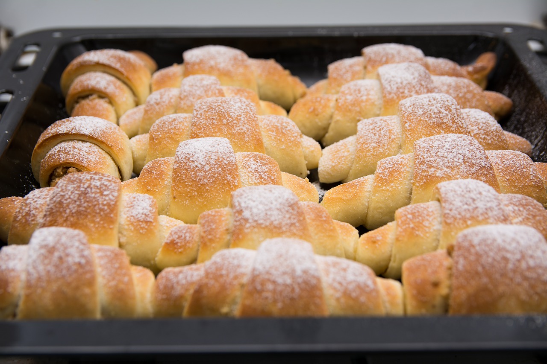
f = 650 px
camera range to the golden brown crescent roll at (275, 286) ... 31.7 cm.
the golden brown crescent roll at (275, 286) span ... 12.3 cm.
